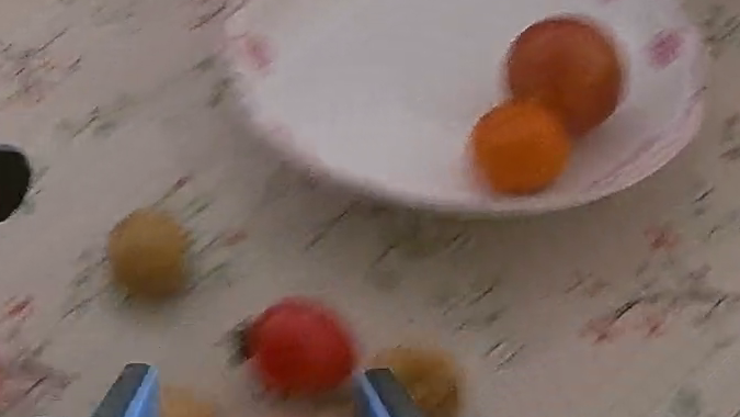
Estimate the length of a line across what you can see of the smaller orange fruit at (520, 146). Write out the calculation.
Real span ≈ 3.2 cm
Edge pixels: (483, 184), (554, 113)
Span in the image = √((554 − 483)² + (184 − 113)²) = 100 px
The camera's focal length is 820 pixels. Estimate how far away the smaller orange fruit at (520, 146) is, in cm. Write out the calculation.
Depth = focal length × real span / span in the image = 820 × 3.2 / 100 = 26.2 cm
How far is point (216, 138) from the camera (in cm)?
30.9
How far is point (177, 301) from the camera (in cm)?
26.1
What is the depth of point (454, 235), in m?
0.265
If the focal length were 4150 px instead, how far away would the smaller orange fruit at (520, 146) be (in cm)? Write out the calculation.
Depth = focal length × real span / span in the image = 4150 × 3.2 / 100 = 132.8 cm
